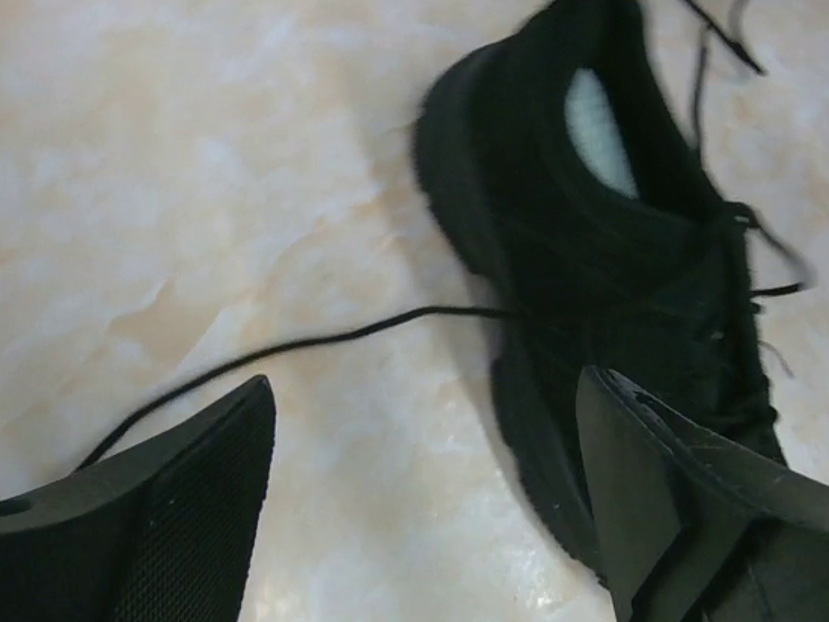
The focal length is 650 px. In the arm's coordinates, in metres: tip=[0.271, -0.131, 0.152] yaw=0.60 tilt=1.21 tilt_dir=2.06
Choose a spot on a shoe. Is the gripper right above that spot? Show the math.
Shoe: pixel (581, 211)
Where the gripper would land: (339, 447)
Offset right in the picture ≈ 0.070 m
Offset up in the picture ≈ 0.078 m
Picture right, in the arm's axes = (cos(yaw), sin(yaw)) = (cos(0.60), sin(0.60)) = (0.825, 0.565)
Picture up, in the arm's axes = (-sin(yaw), cos(yaw)) = (-0.565, 0.825)
Move = offset right × picture right + offset up × picture up = 0.070 × (0.825, 0.565) + 0.078 × (-0.565, 0.825) = (0.014, 0.104) m
New position = tip + move = (0.271, -0.131) + (0.014, 0.104) = (0.285, -0.027) m
Length of the move = √(0.014² + 0.104²) = 0.105 m
Lined up (within 0.02 m)? 0.105 ≥ 0.02, so no
